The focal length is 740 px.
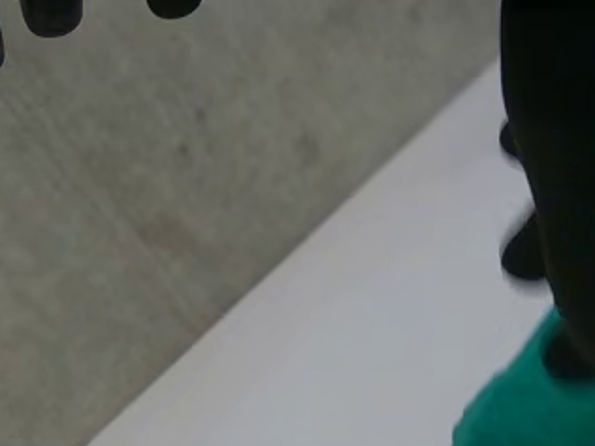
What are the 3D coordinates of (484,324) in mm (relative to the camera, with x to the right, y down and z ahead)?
(104, 58, 431)

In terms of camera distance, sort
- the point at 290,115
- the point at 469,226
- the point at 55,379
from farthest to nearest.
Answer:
the point at 290,115 → the point at 55,379 → the point at 469,226

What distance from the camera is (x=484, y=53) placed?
2.982 ft

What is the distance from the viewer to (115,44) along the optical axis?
2.307ft

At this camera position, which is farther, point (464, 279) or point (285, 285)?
point (285, 285)

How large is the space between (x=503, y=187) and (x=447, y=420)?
252mm

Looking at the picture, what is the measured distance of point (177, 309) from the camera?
0.719 metres

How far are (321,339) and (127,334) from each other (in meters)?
0.235

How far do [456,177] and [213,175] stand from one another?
9.24 inches

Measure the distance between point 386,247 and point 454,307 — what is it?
16.0 centimetres

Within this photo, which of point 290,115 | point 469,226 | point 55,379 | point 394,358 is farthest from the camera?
point 290,115

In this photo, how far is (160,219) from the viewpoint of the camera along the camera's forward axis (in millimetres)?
715

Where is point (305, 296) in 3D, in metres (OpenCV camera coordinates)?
(0.006, 0.064, 0.641)

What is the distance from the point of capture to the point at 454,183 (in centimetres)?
64.9

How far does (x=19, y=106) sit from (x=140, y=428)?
0.310 metres

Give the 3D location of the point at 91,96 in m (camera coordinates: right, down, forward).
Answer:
(-0.194, -0.119, 0.689)

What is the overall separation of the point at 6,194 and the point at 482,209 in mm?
405

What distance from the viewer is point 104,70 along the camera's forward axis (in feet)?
2.284

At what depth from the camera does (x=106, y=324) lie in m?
0.684

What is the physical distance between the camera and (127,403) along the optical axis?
0.688 m

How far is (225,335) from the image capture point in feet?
2.240

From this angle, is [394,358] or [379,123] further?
[379,123]

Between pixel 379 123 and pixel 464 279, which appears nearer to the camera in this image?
pixel 464 279
